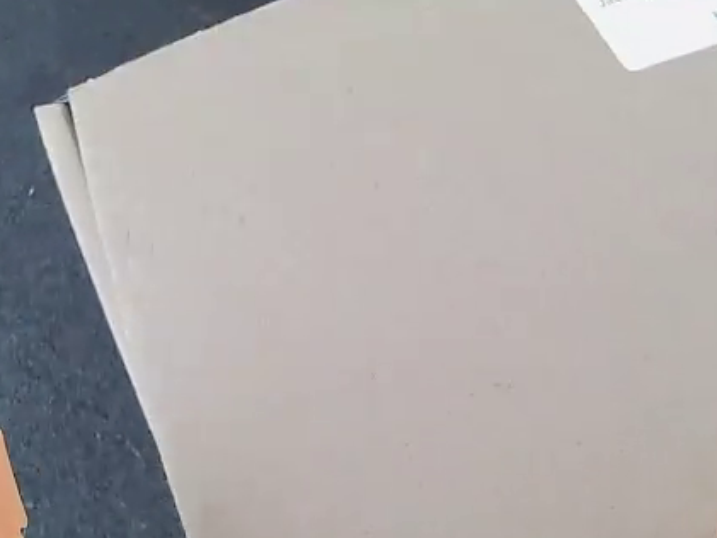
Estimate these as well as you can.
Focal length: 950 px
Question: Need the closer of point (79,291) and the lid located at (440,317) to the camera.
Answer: lid located at (440,317)

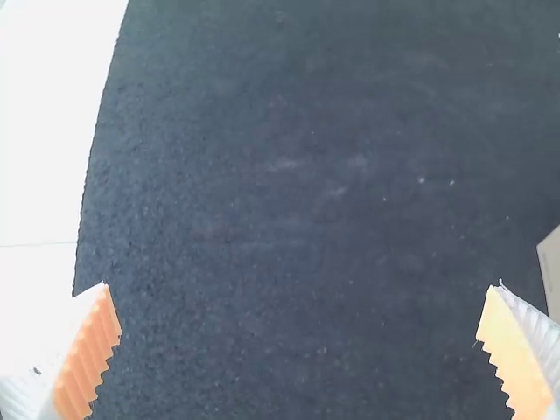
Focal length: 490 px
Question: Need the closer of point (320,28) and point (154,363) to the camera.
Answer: point (154,363)

